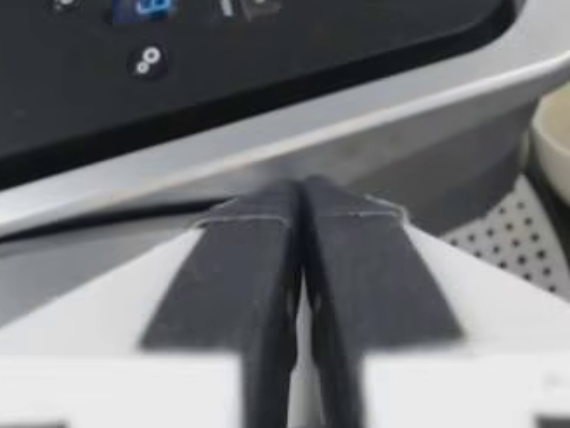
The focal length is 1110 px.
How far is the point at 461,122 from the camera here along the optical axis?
28.1 cm

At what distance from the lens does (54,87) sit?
27.7 cm

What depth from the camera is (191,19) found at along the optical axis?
279 mm

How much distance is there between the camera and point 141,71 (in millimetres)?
273

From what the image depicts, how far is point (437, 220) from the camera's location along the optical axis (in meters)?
0.336

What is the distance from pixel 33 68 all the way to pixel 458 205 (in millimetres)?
132

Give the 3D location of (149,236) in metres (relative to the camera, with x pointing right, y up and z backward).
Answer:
(-0.033, -0.005, -0.273)

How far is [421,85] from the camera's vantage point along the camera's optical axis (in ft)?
0.887

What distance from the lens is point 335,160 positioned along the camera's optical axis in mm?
279

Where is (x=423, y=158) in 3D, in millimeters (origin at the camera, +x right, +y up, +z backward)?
(37, 15, -294)

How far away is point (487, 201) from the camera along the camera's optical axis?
34.3cm

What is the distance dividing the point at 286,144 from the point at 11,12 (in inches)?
3.26

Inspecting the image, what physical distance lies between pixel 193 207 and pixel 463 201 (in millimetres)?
94

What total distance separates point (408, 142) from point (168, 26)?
2.66 inches

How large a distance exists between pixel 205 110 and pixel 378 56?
4.5 centimetres

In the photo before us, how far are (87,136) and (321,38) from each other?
62 millimetres

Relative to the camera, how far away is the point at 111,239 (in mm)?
272

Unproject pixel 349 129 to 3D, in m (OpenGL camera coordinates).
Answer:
(0.016, 0.021, -0.268)
